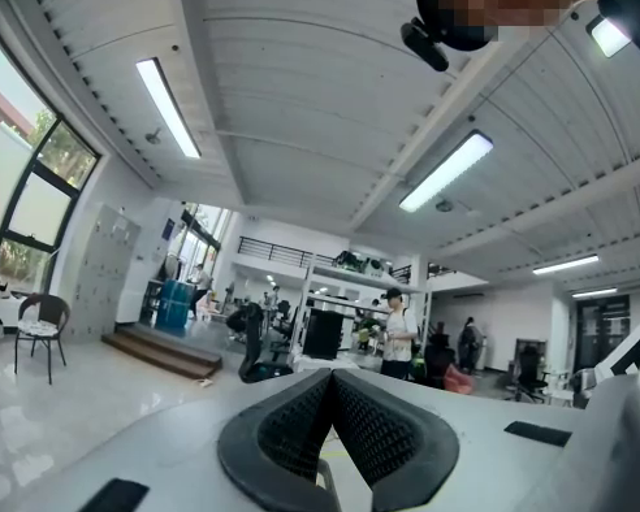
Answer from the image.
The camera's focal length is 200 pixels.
lens-to-spot at pixel (345,277) distance: 2.96 meters.
range to the spot at pixel (455,385): 1.95 meters.
the spot at pixel (232,255) depth value: 5.38 meters.
